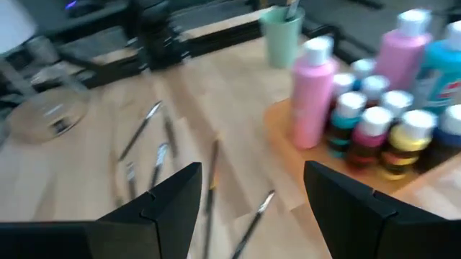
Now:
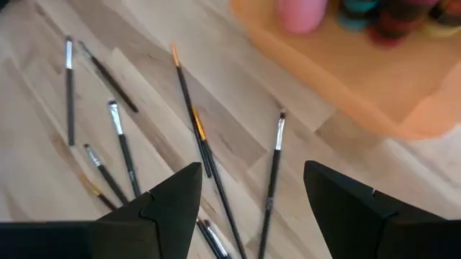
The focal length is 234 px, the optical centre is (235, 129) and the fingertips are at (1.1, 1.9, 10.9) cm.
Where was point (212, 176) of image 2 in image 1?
[207, 215]
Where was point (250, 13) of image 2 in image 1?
[274, 125]
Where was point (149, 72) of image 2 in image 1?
[197, 137]
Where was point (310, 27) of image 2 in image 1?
[307, 146]
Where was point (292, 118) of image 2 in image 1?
[277, 196]
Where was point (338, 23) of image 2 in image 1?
[326, 150]
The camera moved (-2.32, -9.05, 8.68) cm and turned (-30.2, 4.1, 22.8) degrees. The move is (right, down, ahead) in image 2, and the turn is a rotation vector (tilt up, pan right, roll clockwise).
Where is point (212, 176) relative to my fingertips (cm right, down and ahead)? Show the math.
Match in image 1: (207, 215)
Lens distortion: small
With the camera's turn undone = (207, 215) rotated by (30.2, -4.1, -22.8) degrees = (202, 98)
Shift in y = 98 - 176 = -78 px
Pixels from centre = 98 - 129 = -31 px
Depth = (focal length × move down - pixels from centre × move ahead) / shift = (234 × (-9.05) - (-31) × 8.68) / (-78) = (-2117.7 - (-269.08)) / (-78) = -1848.62 / (-78) = 23.7 cm
Right of the camera = (x - centre x) × depth / focal length = (212 - 235) × 23.7 / 234 = -2.3 cm
Down from the camera = (y - centre y) × depth / focal length = (176 - 129) × 23.7 / 234 = 4.8 cm
From the fingertips = (right, down, depth) - fingertips = (-2.3, 4.8, 23.7) - (1.1, 1.9, 10.9) = (-3.4, 2.9, 12.8) cm
Between the fingers? no
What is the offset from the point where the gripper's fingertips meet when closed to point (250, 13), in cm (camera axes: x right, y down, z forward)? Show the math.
Match in image 1: (274, 125)
Lens distortion: small
With the camera's turn undone = (274, 125) rotated by (30.2, -4.1, -22.8) degrees = (230, -24)
Shift in y = -24 - 13 = -37 px
Pixels from centre = -24 - 129 = -153 px
Depth = (focal length × move down - pixels from centre × move ahead) / shift = (234 × (-9.05) - (-153) × 8.68) / (-37) = (-2117.7 - (-1328.04)) / (-37) = -789.66 / (-37) = 21.3 cm
Right of the camera = (x - centre x) × depth / focal length = (250 - 235) × 21.3 / 234 = 1.4 cm
Down from the camera = (y - centre y) × depth / focal length = (13 - 129) × 21.3 / 234 = -10.6 cm
From the fingertips = (right, down, depth) - fingertips = (1.4, -10.6, 21.3) - (1.1, 1.9, 10.9) = (0.3, -12.5, 10.4) cm
Between the fingers? no
